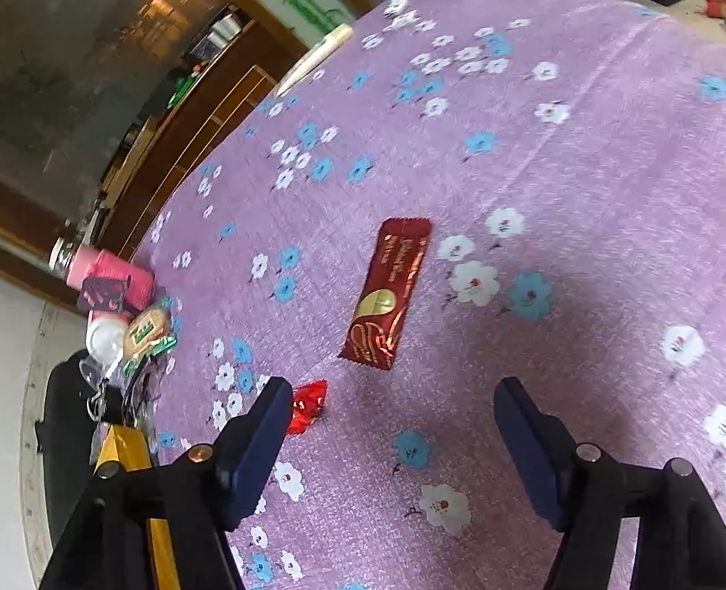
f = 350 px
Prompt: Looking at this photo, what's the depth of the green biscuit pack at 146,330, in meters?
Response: About 0.370 meters from the camera.

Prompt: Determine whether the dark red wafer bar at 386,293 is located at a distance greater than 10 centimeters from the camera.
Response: yes

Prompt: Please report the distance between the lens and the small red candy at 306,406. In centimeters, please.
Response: The depth is 19.3 centimeters.

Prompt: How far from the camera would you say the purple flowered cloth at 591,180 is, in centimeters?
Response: The camera is 13.6 centimeters from the purple flowered cloth at 591,180.

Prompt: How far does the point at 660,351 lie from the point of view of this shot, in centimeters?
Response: About 9.6 centimeters from the camera.

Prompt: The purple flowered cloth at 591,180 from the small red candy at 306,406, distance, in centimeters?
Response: That's roughly 19.7 centimeters.

